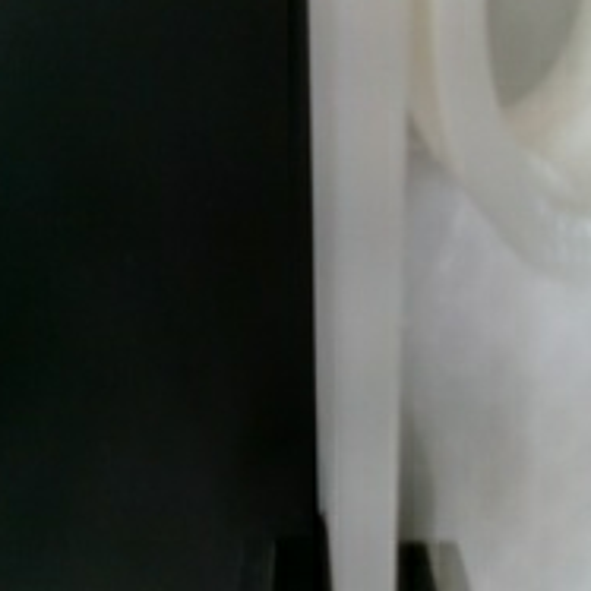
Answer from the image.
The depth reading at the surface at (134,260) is 7.9 centimetres.
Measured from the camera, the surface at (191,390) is 8.3 centimetres away.
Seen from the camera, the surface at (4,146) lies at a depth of 7.4 centimetres.
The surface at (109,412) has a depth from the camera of 8.4 centimetres.
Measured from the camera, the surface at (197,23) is 7.2 centimetres away.
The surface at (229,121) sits 7.5 centimetres from the camera.
